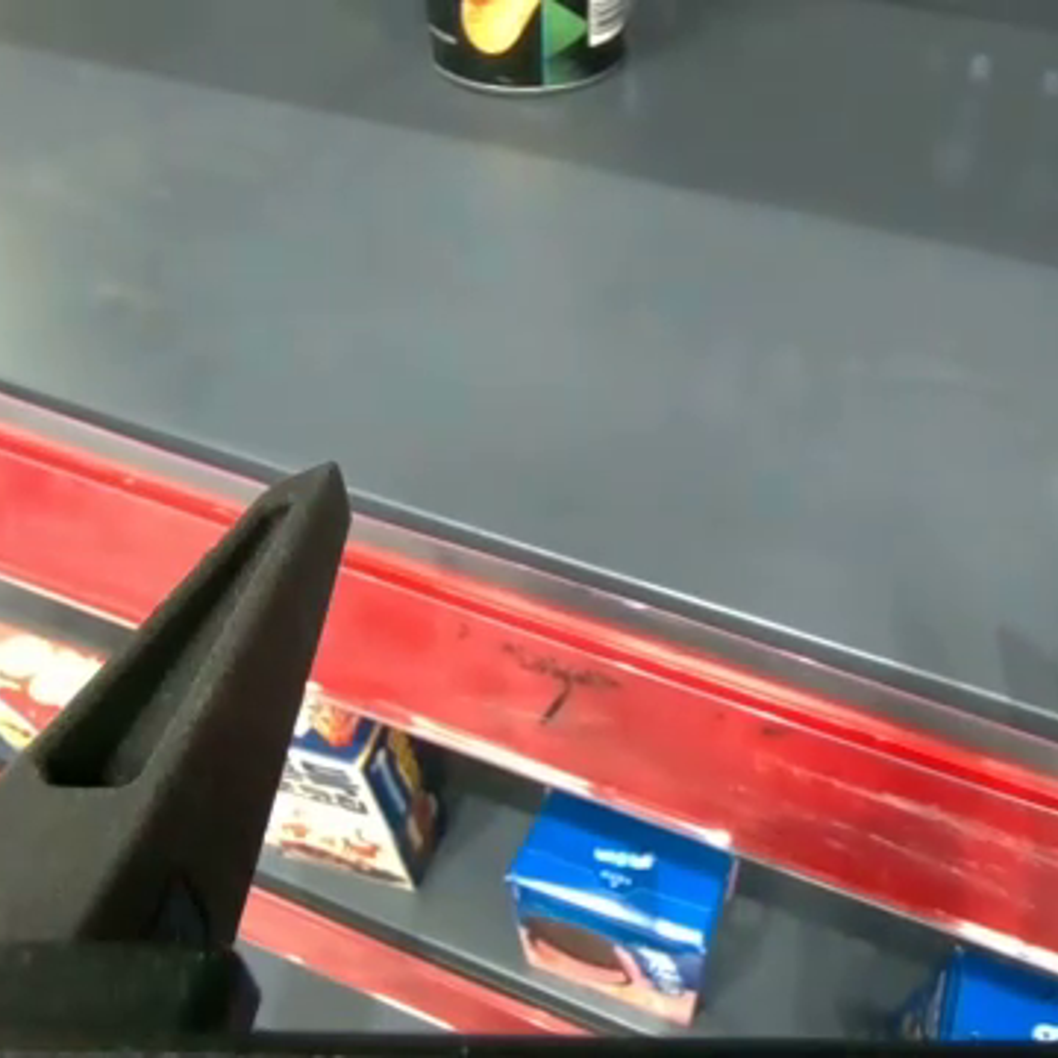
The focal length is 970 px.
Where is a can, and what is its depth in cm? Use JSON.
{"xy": [518, 45], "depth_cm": 29.2}
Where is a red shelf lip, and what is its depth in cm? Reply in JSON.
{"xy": [974, 841], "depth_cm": 16.8}
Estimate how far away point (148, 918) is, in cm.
7.2
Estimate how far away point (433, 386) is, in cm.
21.2
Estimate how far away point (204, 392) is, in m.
0.21
